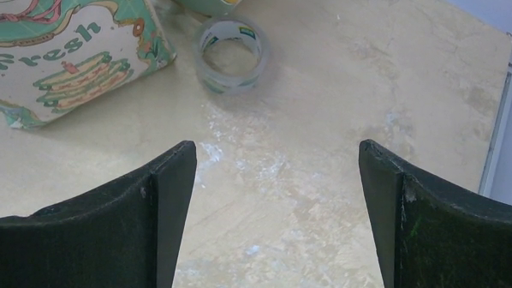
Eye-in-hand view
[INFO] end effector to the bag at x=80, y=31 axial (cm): 13.2
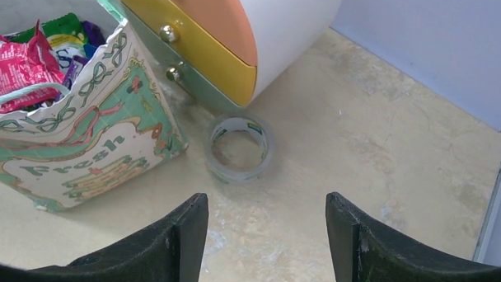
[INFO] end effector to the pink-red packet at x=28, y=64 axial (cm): 17.0
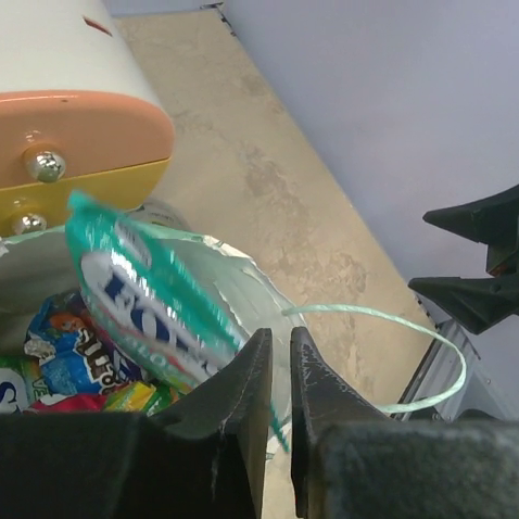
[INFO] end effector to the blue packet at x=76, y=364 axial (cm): 5.8
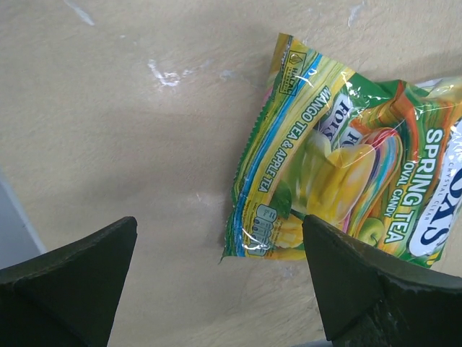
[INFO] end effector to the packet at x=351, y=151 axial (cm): 2.2
